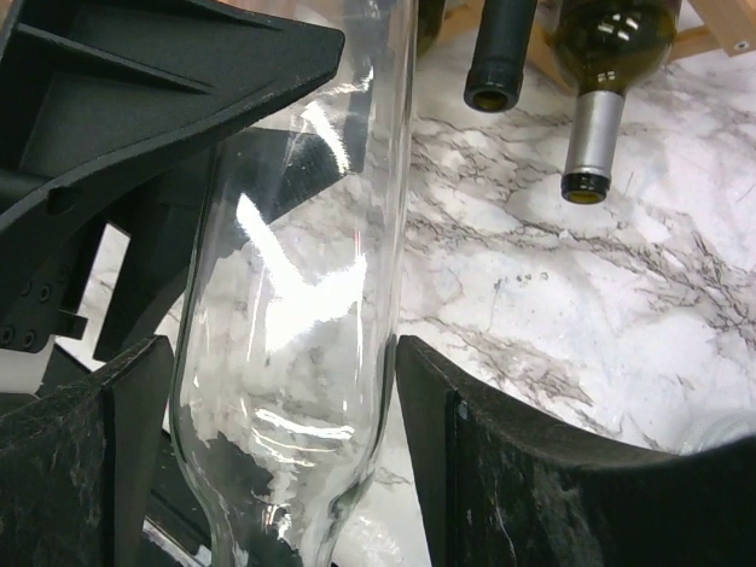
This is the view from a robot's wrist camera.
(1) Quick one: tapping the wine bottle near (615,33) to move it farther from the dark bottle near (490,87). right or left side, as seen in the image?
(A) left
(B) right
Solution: (A)
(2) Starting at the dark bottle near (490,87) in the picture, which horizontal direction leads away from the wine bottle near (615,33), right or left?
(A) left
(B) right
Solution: (A)
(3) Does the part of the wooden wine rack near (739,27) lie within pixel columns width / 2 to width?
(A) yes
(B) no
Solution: (A)
